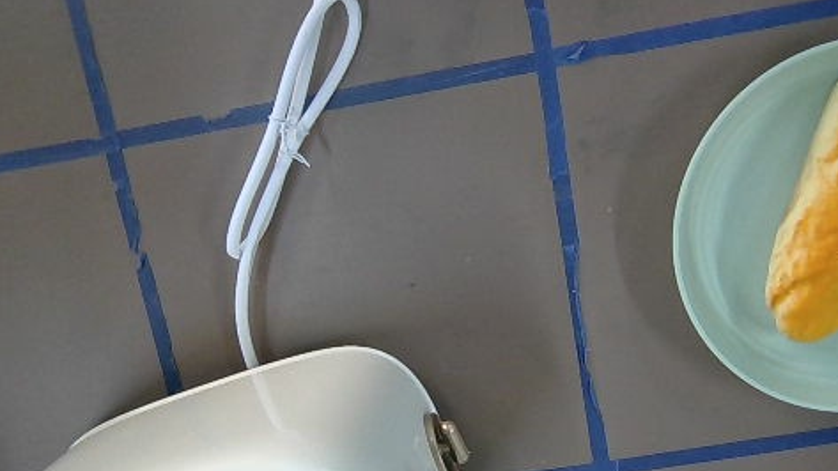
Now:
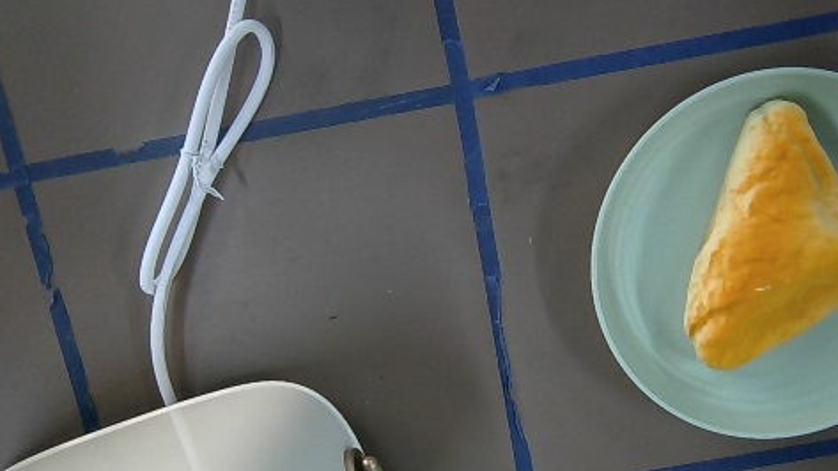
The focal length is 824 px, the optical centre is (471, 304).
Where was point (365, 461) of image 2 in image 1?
[444, 425]
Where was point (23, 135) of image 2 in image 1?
[115, 102]
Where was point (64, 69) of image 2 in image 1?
[156, 38]
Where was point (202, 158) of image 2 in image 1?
[289, 125]
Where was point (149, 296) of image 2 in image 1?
[235, 261]
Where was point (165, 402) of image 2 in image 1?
[248, 365]
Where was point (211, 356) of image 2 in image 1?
[293, 321]
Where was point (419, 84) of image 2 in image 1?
[502, 52]
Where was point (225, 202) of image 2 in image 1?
[310, 169]
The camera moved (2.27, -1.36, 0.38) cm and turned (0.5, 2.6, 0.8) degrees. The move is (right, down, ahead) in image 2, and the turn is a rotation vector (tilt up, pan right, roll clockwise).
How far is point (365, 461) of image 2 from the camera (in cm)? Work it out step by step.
In image 1: (444, 425)
Lens distortion: small
With the camera's turn undone = (444, 425) rotated by (-0.5, -2.6, -0.8) degrees = (408, 433)
Parallax in x = 408 - 365 = 43 px
Pixels from centre = 408 - 471 = -63 px
Depth = (focal length * move right - pixels from centre * move ahead) / parallax = (824 * 2.27 - (-63) * 0.38) / 43 = (1870.48 - (-23.94)) / 43 = 1894.42 / 43 = 44.1 cm
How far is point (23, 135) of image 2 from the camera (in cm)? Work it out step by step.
In image 1: (115, 102)
Lens distortion: small
With the camera's turn undone = (115, 102) rotated by (-0.5, -2.6, -0.8) degrees = (68, 111)
Parallax in x = 68 - 23 = 45 px
Pixels from centre = 68 - 471 = -403 px
Depth = (focal length * move right - pixels from centre * move ahead) / parallax = (824 * 2.27 - (-403) * 0.38) / 45 = (1870.48 - (-153.14)) / 45 = 2023.62 / 45 = 45.0 cm
